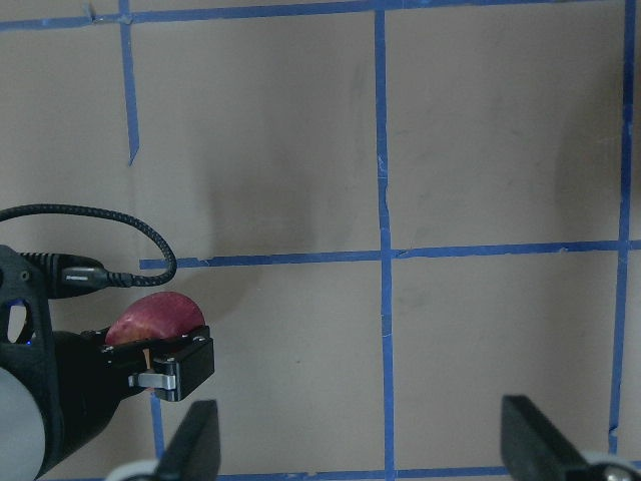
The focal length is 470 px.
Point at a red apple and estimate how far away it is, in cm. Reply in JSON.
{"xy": [163, 315], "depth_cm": 37.1}
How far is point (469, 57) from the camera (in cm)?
44.1
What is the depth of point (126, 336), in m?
0.356
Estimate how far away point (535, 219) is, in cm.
46.1
